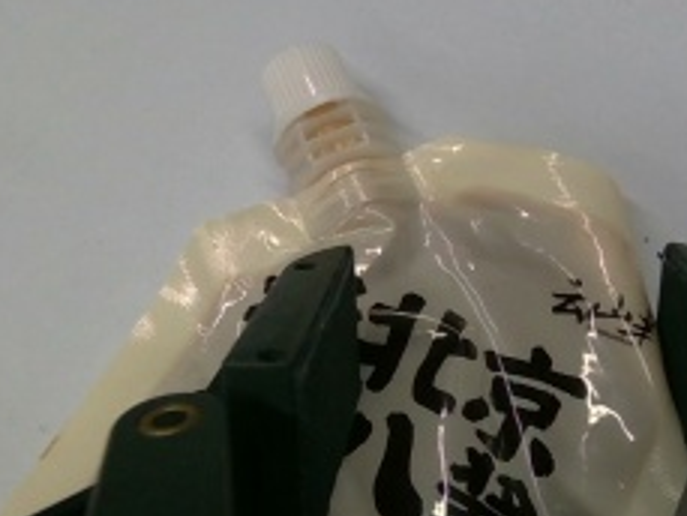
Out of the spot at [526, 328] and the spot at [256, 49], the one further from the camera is the spot at [256, 49].
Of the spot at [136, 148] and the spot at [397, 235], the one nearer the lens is the spot at [397, 235].
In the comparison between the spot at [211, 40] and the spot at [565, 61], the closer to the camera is the spot at [565, 61].
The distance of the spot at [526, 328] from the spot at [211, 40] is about 10.8 cm.
